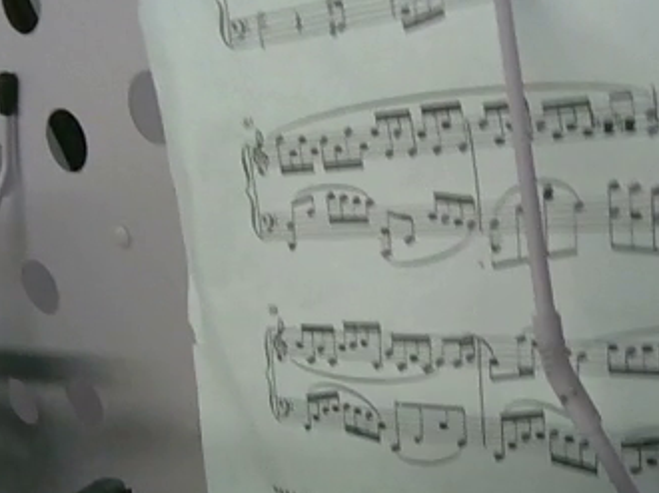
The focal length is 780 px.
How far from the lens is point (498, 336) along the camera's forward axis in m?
0.16

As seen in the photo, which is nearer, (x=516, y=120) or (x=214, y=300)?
(x=516, y=120)

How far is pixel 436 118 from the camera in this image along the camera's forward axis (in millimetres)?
158

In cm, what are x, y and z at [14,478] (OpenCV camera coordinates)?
(-12.7, 9.4, 32.5)

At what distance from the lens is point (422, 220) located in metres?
0.17

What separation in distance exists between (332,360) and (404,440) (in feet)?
0.08

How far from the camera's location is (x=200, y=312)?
215 millimetres

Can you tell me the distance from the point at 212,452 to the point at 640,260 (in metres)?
0.14

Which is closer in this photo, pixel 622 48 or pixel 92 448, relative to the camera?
pixel 622 48

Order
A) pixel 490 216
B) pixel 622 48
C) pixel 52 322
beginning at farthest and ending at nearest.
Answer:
pixel 52 322 > pixel 490 216 > pixel 622 48

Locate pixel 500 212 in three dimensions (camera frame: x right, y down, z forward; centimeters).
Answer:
(3.4, -0.7, 15.4)

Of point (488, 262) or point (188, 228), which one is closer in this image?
point (488, 262)

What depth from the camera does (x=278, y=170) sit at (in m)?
0.19

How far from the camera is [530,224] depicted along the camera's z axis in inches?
5.91

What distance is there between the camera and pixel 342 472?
0.629 feet

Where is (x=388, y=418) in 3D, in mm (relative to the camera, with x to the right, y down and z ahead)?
(14, 40, 180)

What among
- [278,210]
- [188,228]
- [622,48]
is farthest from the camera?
[188,228]

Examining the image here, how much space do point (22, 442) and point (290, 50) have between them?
8.35 inches

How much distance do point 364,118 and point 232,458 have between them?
104mm

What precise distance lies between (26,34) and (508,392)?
179 millimetres

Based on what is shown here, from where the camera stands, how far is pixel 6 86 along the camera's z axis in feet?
0.83

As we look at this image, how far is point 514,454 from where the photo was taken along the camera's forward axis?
0.529 ft

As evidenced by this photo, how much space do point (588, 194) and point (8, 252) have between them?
0.21m
